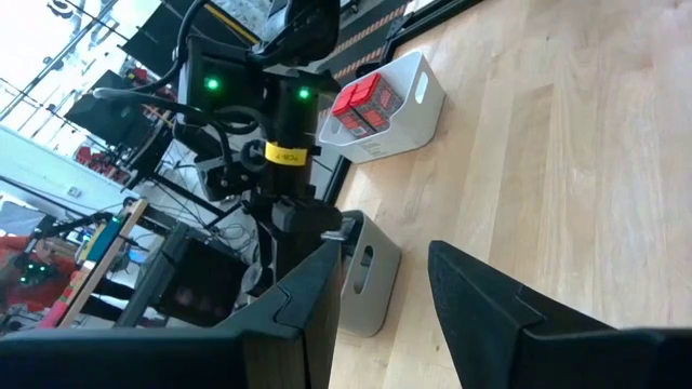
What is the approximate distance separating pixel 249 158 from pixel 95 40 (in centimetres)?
474.7

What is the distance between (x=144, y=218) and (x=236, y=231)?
0.729 metres

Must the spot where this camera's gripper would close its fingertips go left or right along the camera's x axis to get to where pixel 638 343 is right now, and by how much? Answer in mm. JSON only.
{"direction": "right", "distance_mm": 21}

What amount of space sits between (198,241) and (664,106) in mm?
2495

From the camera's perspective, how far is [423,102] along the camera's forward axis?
0.519 meters

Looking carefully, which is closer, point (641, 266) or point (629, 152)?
point (641, 266)

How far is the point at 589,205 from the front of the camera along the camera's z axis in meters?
0.321

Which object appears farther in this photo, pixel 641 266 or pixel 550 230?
pixel 550 230

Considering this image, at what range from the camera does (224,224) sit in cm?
335.4

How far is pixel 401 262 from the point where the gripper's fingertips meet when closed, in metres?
0.348

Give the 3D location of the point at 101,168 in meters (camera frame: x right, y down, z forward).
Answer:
(-2.550, -0.310, 3.568)

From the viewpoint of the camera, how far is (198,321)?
7.687 ft

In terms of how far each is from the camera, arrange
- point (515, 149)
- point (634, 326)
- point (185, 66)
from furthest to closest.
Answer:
point (515, 149)
point (185, 66)
point (634, 326)

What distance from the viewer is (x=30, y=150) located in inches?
127.49

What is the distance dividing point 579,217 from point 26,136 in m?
4.545

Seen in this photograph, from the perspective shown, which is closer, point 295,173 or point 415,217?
point 295,173

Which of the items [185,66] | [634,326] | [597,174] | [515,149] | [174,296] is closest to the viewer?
[634,326]

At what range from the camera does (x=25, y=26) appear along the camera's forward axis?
3.474m

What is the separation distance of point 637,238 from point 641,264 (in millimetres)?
23

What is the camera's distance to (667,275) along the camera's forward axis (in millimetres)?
257

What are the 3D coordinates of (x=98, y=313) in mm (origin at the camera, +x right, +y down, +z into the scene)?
(-1757, 815, 2434)

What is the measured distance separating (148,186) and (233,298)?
4.970ft

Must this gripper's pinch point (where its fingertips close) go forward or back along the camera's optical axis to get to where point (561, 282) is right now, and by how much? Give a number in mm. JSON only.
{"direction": "forward", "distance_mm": 194}

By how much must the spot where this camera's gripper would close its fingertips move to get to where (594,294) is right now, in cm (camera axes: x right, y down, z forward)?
(18.9, 5.9, 17.2)

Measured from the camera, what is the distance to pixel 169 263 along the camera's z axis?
7.377 ft

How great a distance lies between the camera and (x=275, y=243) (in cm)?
34.4

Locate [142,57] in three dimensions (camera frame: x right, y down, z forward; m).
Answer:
(-2.485, -1.687, 4.167)
